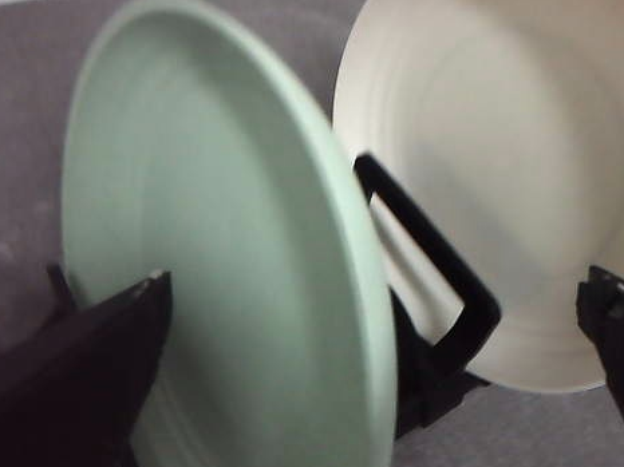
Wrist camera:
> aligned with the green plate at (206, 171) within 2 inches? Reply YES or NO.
NO
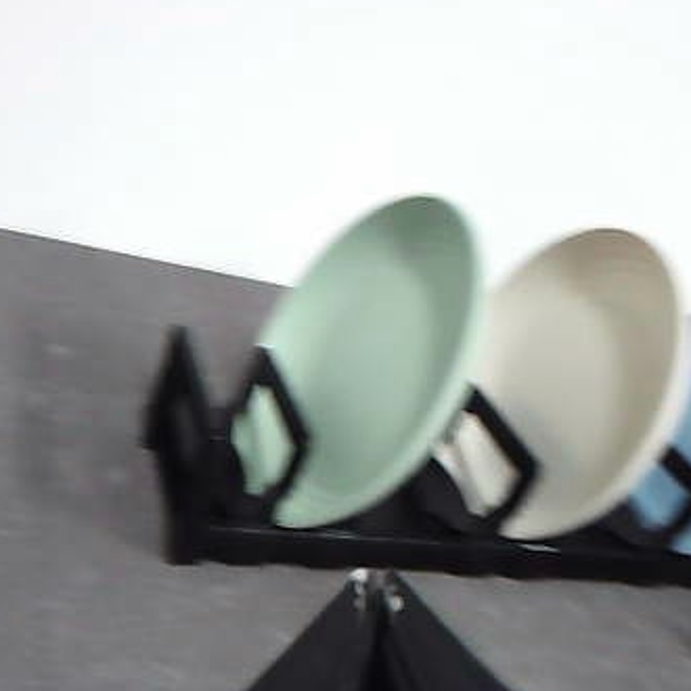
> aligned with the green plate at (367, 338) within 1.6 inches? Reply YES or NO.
NO
